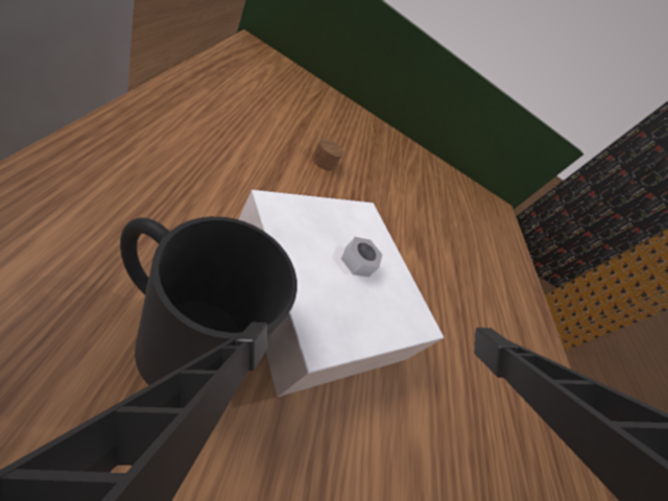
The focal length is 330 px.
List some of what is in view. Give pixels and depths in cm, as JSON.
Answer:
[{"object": "cylinder", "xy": [327, 154], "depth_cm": 47.1}, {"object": "nut", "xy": [365, 252], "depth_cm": 31.7}, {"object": "box", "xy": [335, 297], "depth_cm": 27.4}, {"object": "mug", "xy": [205, 287], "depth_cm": 25.7}]

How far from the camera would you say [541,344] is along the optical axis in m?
0.499

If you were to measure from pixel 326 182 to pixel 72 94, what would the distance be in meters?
0.546

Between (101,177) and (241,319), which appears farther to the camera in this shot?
(101,177)

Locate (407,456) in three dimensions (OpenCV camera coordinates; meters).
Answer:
(0.064, 0.180, 0.287)

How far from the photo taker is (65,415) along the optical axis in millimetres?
196

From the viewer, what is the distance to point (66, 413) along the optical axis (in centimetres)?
19.7

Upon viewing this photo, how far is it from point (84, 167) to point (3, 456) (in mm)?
228

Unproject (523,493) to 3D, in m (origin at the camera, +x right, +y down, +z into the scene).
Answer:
(0.186, 0.239, 0.324)

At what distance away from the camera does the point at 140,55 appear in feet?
5.418

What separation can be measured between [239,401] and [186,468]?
0.605 feet

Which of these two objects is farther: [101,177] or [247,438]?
[101,177]

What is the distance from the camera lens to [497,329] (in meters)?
0.466

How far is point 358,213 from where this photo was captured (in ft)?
1.190

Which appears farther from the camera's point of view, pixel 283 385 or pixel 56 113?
pixel 56 113

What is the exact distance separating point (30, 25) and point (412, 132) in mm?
665

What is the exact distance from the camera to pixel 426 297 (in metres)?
0.430

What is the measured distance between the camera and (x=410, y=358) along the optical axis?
0.355 m
